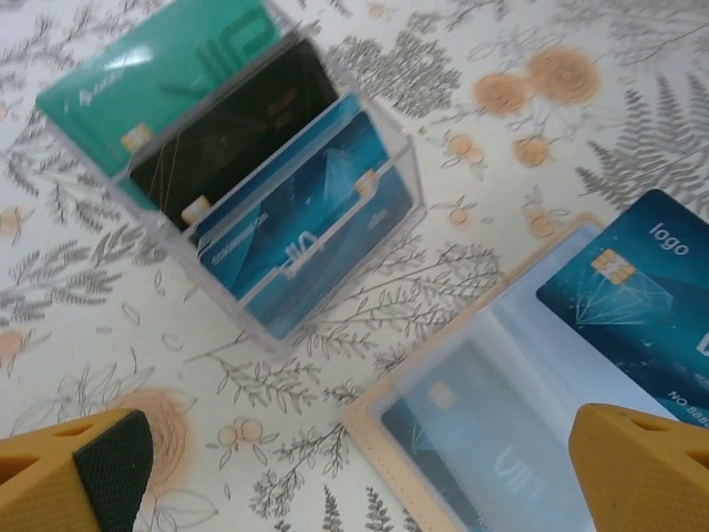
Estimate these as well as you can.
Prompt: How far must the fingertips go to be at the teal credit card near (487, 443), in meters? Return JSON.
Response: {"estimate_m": 0.114}

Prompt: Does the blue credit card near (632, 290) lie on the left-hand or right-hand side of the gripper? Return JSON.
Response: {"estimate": "right"}

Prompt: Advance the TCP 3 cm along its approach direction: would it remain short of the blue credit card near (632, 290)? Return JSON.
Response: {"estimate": true}

